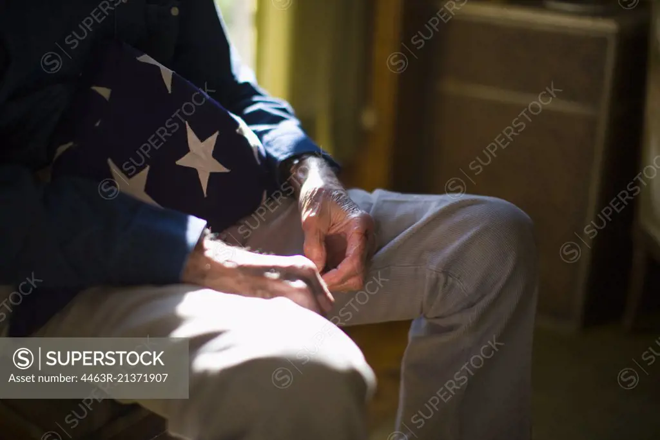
Question: Find the depth of the folded american flag.
Answer: Close to 1.34 metres.

